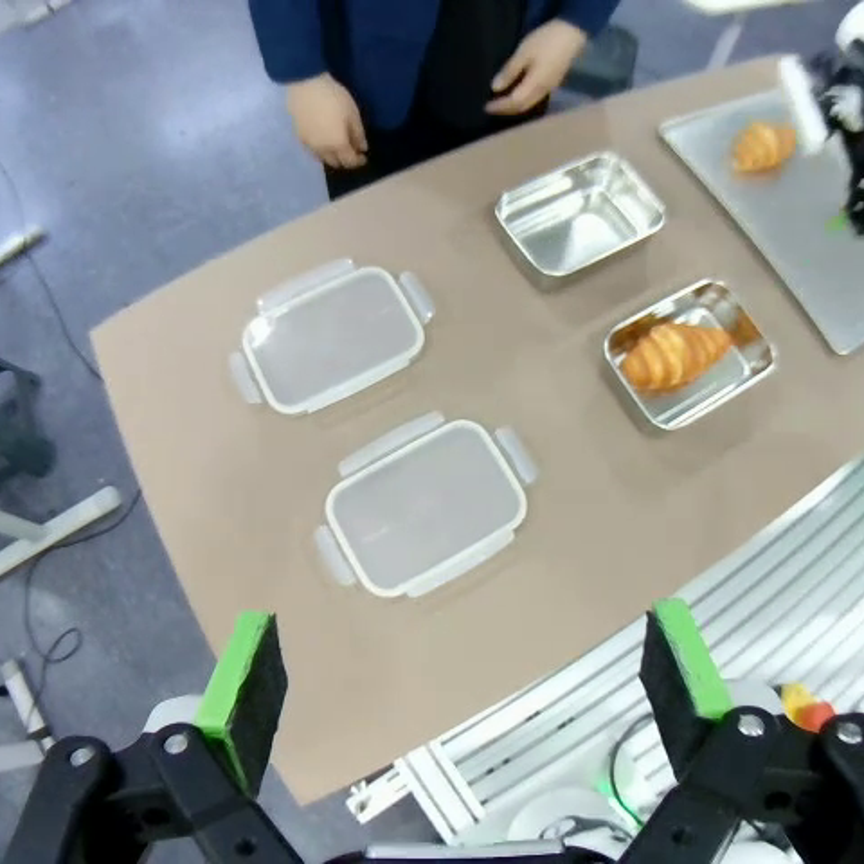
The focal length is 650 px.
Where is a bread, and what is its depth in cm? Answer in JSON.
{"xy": [670, 355], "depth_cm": 67.3}
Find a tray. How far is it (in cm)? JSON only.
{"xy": [585, 211], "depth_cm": 78.1}
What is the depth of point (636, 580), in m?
0.65
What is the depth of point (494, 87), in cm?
78.8
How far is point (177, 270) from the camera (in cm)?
173.4
